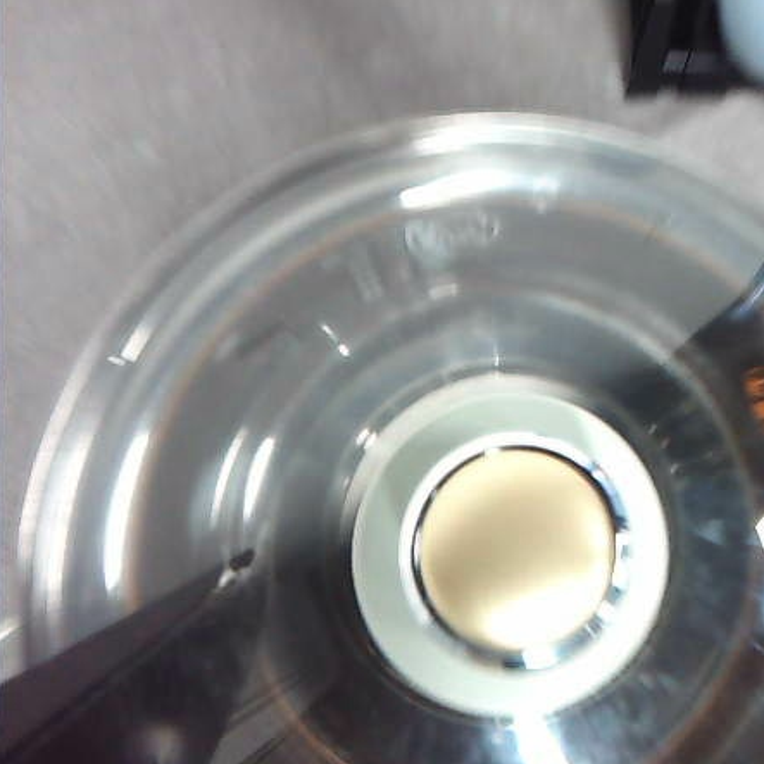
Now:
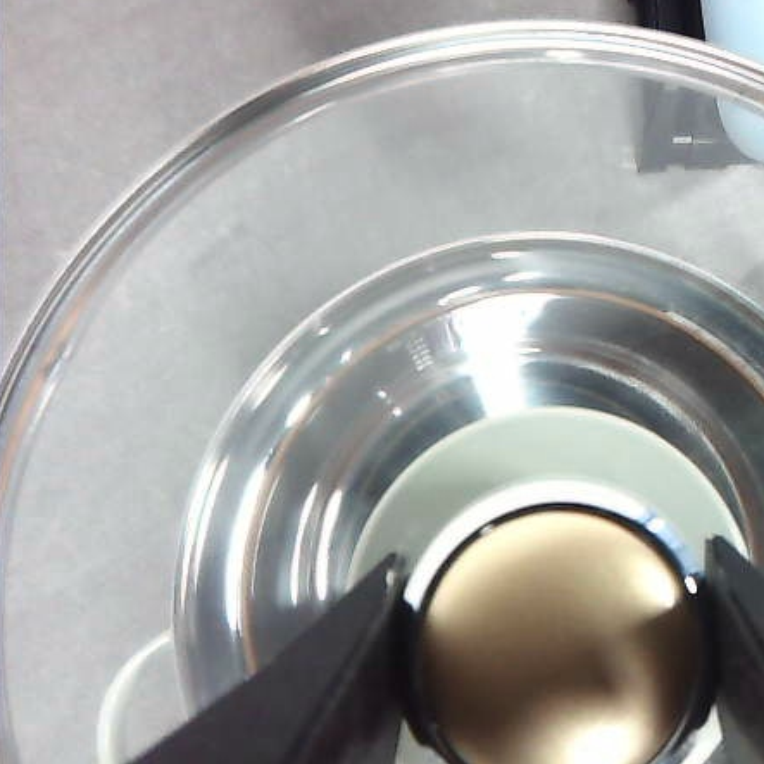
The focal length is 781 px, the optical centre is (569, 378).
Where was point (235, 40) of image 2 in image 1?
out of view
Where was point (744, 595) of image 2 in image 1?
on the gripper
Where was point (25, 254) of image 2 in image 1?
out of view
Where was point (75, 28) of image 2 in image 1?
out of view
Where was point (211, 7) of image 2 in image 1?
out of view
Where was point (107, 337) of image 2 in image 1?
out of view
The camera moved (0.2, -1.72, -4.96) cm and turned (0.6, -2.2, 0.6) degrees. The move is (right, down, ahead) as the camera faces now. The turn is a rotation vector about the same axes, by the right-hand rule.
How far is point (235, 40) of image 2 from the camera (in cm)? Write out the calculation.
Same point in image 1: out of view, so can't triangulate
Depth by eye: about 44.9 cm
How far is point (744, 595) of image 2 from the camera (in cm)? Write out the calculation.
Same point in image 1: it moves with the camera, so can't triangulate
Depth by eye: about 10.5 cm
